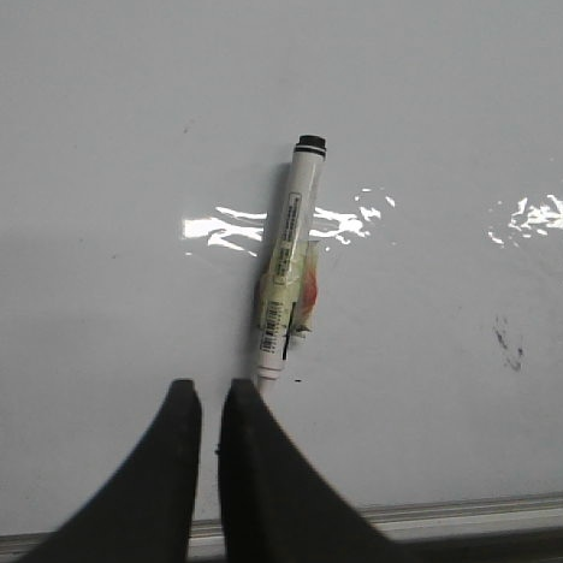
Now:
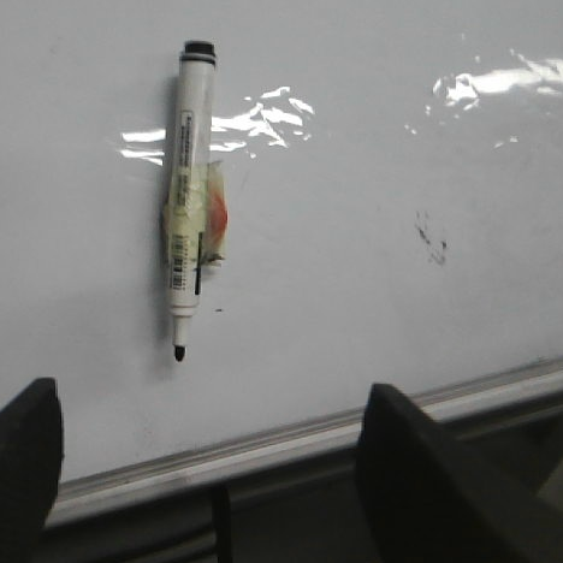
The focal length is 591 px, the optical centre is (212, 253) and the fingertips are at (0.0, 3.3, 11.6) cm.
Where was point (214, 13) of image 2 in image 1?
[326, 115]
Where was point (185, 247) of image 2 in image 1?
[278, 313]
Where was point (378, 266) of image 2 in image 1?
[454, 362]
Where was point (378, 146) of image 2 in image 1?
[463, 248]
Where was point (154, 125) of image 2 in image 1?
[261, 204]
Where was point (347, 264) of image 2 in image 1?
[424, 355]
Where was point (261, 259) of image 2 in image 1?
[343, 338]
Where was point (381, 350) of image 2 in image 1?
[451, 449]
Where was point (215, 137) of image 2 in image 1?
[314, 221]
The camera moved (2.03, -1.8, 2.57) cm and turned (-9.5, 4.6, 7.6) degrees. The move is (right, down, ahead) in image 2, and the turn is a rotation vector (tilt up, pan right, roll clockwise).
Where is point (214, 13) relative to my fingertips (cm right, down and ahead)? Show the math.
In image 1: (326, 115)
Lens distortion: small
Without the rotation = (326, 115) rotated by (9.5, -4.6, -7.6) degrees = (256, -3)
Disparity in x = 256 - 214 = 42 px
Pixels from centre = 256 - 212 = 44 px
Depth = (focal length * move right - pixels from centre * move ahead) / disparity = (591 * 2.03 - 44 * 2.57) / 42 = (1199.73 - 113.08) / 42 = 1086.65 / 42 = 25.9 cm
Right of the camera = (x - centre x) * depth / focal length = (214 - 212) * 25.9 / 591 = 0.1 cm
Down from the camera = (y - centre y) * depth / focal length = (13 - 253) * 25.9 / 591 = -10.5 cm
From the fingertips = (right, down, depth) - fingertips = (0.1, -10.5, 25.9) - (0.0, 3.3, 11.6) = (0.1, -13.8, 14.3) cm
Between the fingers? no
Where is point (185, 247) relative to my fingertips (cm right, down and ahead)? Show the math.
In image 1: (278, 313)
Lens distortion: small
Without the rotation = (278, 313) rotated by (9.5, -4.6, -7.6) degrees = (231, 209)
Disparity in x = 231 - 185 = 46 px
Pixels from centre = 231 - 212 = 19 px
Depth = (focal length * move right - pixels from centre * move ahead) / disparity = (591 * 2.03 - 19 * 2.57) / 46 = (1199.73 - 48.83) / 46 = 1150.9 / 46 = 25.0 cm
Right of the camera = (x - centre x) * depth / focal length = (185 - 212) * 25.0 / 591 = -1.1 cm
Down from the camera = (y - centre y) * depth / focal length = (247 - 253) * 25.0 / 591 = -0.3 cm
From the fingertips = (right, down, depth) - fingertips = (-1.1, -0.3, 25.0) - (0.0, 3.3, 11.6) = (-1.1, -3.6, 13.4) cm
Between the fingers? no
